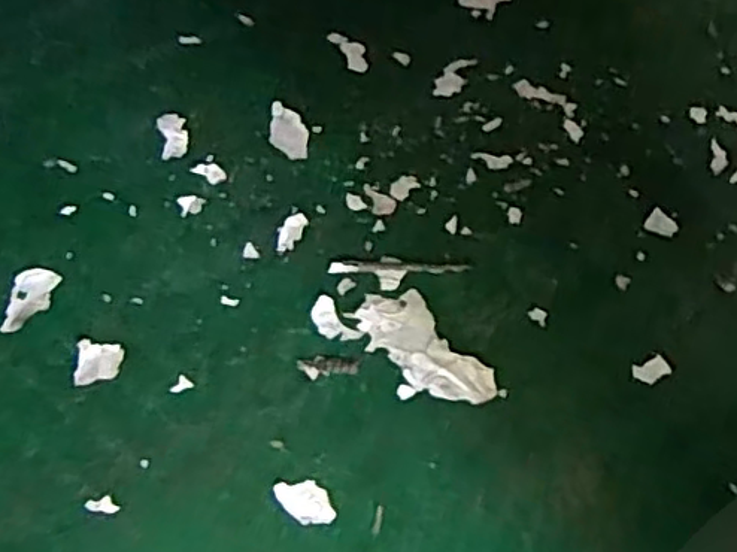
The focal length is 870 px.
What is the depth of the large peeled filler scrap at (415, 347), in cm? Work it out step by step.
Edges: (367, 295), (474, 404)
Real size ≈ 10.3 cm
Size in the image = √((474 − 367)² + (404 − 295)²) = 153 px
Depth = focal length × real size ÷ size in the image = 870 × 10.3 ÷ 153 = 58.6 cm
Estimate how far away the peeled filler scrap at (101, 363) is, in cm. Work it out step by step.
Edges: (76, 361), (123, 360)
Real size ≈ 3.1 cm
Size in the image = √((123 − 76)² + (361 − 360)²) = 47 px
Depth = focal length × real size ÷ size in the image = 870 × 3.1 ÷ 47 = 57.4 cm
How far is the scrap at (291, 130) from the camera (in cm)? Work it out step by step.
Edges: (290, 108), (290, 160)
Real size ≈ 4.0 cm
Size in the image = 160 − 108 = 52 px
Depth = focal length × real size ÷ size in the image = 870 × 4.0 ÷ 52 = 66.9 cm
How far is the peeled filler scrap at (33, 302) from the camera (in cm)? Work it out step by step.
Edges: (43, 268), (12, 333)
Real size ≈ 4.9 cm
Size in the image = √((43 − 12)² + (333 − 268)²) = 72 px
Depth = focal length × real size ÷ size in the image = 870 × 4.9 ÷ 72 = 59.2 cm
